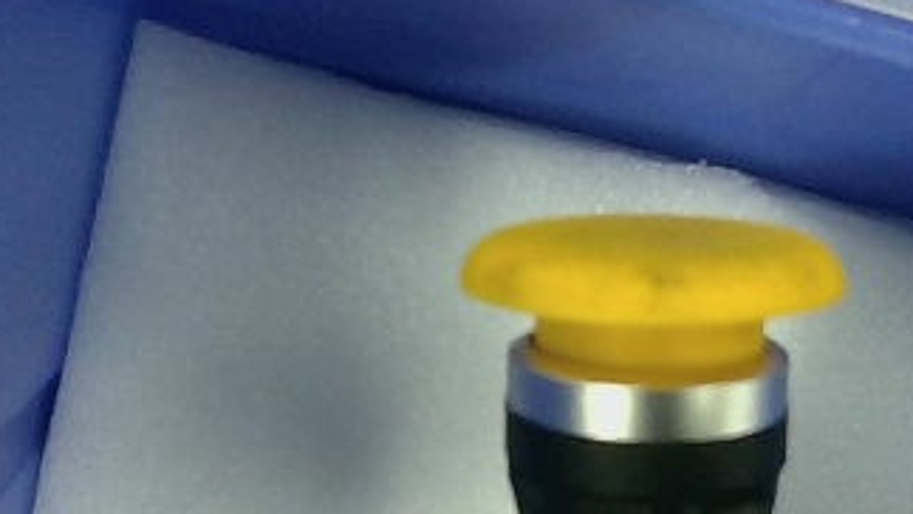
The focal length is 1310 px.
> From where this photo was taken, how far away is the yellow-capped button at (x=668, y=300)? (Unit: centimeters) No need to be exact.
13
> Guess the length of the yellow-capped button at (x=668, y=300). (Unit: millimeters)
39
